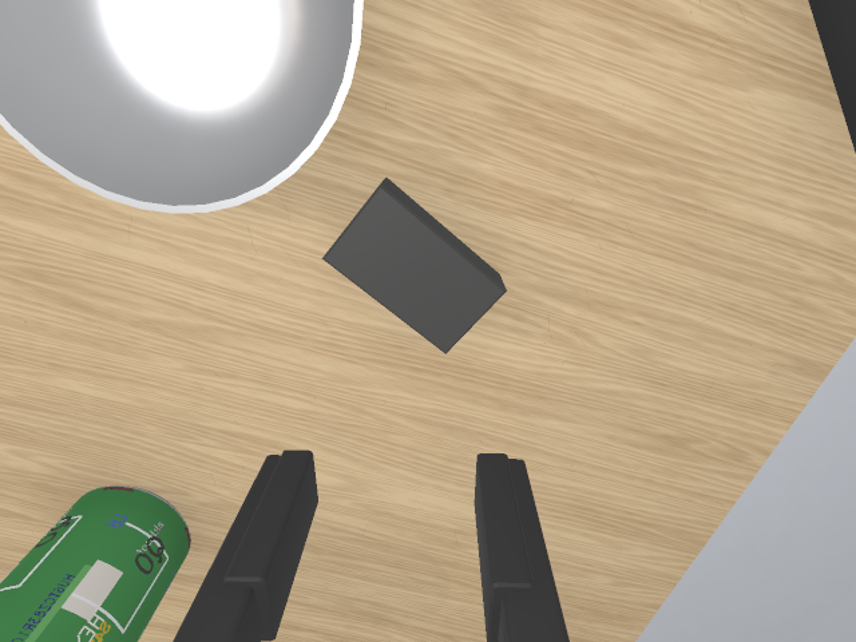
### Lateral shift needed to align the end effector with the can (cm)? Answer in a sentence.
It's 16.0 cm to the left.

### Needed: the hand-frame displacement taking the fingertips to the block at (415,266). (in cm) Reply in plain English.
Roughly 0.1 cm to the right, 2.5 cm up and 10.3 cm forward.

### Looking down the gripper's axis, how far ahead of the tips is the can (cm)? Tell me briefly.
7.1 cm in the pointing direction.

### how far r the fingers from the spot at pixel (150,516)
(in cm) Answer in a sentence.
It measures 23.0 cm.

